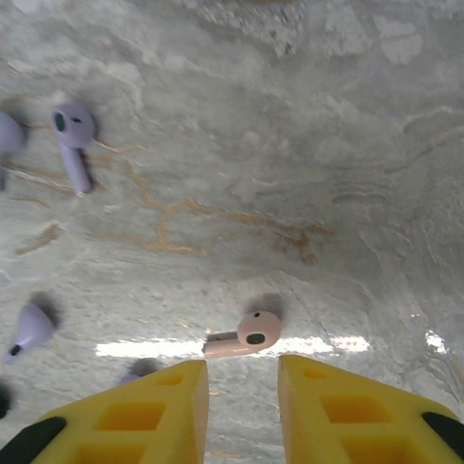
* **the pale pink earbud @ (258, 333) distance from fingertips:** 0.032 metres
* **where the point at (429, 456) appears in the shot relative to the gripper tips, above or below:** below
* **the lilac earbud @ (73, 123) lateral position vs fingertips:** left 0.057 metres
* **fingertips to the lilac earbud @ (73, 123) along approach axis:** 0.061 metres
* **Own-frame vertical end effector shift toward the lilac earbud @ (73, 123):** up
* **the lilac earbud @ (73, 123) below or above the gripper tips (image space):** above
